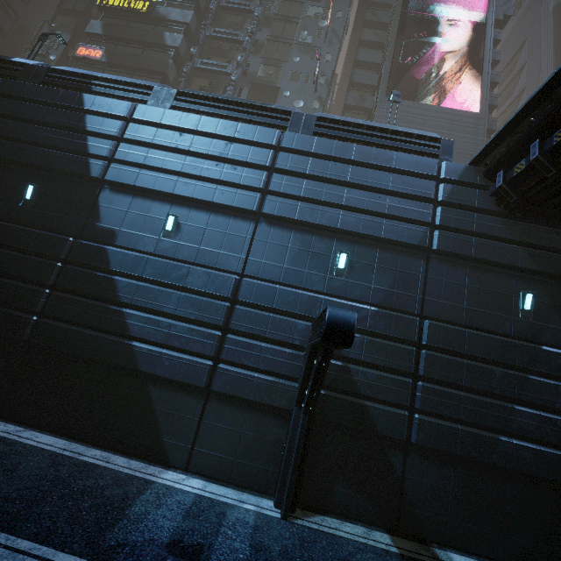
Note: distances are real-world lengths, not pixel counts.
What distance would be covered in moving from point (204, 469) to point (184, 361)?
10.1 feet

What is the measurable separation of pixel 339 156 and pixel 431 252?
4.77 m

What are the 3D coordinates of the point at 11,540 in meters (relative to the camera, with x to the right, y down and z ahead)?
(-4.32, 4.18, 4.51)

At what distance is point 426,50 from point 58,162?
59805mm

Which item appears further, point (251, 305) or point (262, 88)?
point (262, 88)

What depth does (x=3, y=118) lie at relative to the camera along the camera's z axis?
11.3 m

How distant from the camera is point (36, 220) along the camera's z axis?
10.1 metres

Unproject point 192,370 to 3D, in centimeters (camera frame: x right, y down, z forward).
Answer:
(-267, 273, 852)

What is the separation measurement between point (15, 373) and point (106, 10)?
112 ft

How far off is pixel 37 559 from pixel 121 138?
39.6ft

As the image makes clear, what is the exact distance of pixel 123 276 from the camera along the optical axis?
9539 millimetres

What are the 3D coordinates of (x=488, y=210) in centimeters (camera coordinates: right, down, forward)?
(723, -242, 974)

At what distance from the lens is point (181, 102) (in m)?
11.7

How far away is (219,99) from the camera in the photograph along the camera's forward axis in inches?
464

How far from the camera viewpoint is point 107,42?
2542cm

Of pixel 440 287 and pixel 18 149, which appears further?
pixel 18 149

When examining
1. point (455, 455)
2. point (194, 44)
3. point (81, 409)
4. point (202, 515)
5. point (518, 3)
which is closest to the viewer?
point (202, 515)

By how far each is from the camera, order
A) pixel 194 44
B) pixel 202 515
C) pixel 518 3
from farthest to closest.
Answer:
1. pixel 518 3
2. pixel 194 44
3. pixel 202 515

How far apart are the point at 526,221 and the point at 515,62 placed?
7330 cm

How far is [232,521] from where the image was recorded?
6344 millimetres

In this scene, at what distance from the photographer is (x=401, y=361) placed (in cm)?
848

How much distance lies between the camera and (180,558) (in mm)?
4969

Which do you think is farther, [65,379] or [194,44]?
[194,44]
